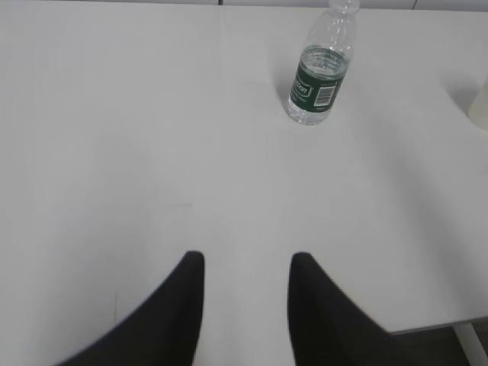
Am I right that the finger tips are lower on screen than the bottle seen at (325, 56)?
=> yes
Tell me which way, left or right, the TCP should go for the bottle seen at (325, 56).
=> right
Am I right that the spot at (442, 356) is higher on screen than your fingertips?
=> no
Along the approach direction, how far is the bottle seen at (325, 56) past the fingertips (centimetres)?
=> 34.0 centimetres
